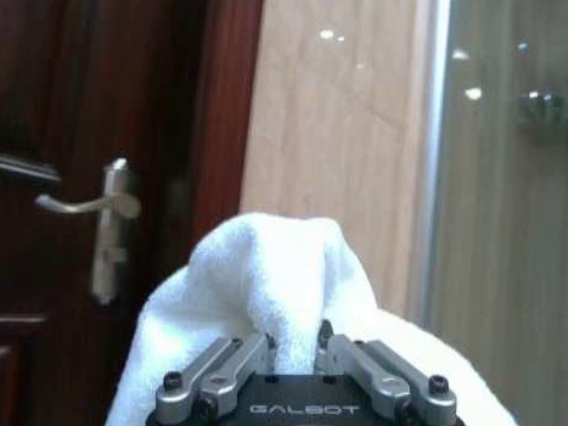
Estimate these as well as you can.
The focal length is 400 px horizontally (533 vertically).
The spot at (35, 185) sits 46.8 centimetres from the camera.
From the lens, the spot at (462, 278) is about 82.9 centimetres away.
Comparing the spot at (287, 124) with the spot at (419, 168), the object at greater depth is the spot at (419, 168).
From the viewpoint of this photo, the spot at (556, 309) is 71.4 centimetres away.
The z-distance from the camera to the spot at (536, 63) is 79.6 centimetres.
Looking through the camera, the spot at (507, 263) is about 77.9 centimetres away.
